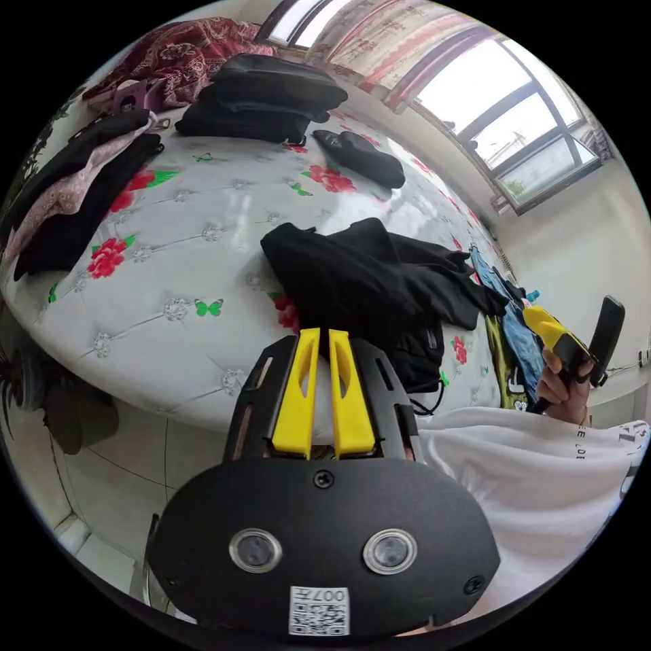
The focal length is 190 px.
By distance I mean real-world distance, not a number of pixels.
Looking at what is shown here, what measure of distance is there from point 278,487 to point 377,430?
41 mm

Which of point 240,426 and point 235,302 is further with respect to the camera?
point 235,302

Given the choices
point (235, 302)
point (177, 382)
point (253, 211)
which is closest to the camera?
point (177, 382)

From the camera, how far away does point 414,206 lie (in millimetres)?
565

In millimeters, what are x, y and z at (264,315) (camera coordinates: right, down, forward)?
(-77, -13, 234)

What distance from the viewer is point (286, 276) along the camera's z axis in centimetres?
23.4

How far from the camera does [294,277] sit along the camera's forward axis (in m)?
0.232

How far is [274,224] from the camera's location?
0.936 feet

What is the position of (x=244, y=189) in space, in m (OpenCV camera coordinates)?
(-0.149, -0.250, 0.281)

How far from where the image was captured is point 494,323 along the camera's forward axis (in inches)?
22.16

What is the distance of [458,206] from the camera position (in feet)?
3.326

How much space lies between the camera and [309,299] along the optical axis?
0.235 m

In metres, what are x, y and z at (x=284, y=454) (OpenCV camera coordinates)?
(-0.015, 0.047, 0.059)

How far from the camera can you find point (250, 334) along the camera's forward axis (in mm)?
218

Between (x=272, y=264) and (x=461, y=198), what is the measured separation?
2.055 meters

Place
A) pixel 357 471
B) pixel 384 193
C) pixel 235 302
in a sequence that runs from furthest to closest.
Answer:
pixel 384 193 > pixel 235 302 > pixel 357 471

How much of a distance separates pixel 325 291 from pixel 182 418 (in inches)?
8.77

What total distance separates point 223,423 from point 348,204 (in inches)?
18.53

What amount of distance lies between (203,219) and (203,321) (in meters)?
0.167

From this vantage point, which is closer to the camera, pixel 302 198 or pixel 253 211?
pixel 253 211

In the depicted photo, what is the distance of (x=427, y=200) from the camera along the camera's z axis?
2.215ft

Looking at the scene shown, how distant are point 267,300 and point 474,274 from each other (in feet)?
2.713
